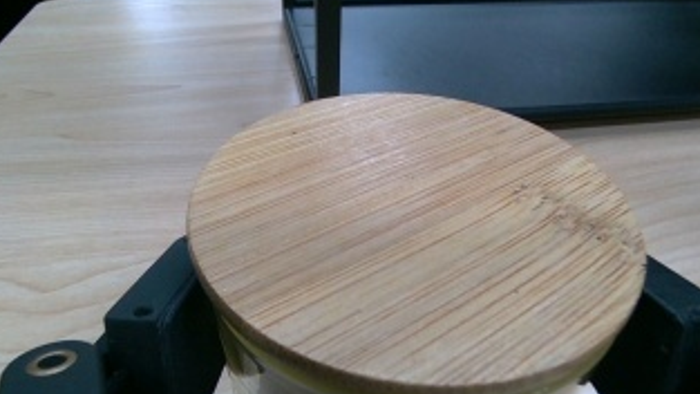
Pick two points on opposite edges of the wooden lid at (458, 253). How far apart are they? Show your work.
Actual size ~ 5.5 cm
Opposite edges: (191, 212), (640, 281)
Apparent size = sqrt((640 - 191)**2 + (281 - 212)**2) = 454 px
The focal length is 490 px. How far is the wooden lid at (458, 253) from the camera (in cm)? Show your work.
Depth = focal length * actual size / apparent size = 490 * 5.5 / 454 = 5.9 cm
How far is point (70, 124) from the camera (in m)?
0.255
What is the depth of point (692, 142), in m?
0.260
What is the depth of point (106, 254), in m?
0.184
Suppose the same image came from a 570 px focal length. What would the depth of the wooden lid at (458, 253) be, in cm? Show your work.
Depth = focal length * actual size / apparent size = 570 * 5.5 / 454 = 6.9 cm
